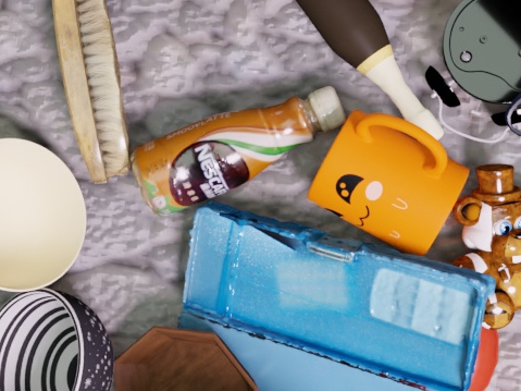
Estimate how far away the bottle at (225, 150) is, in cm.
77.4
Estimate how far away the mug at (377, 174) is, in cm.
73.4
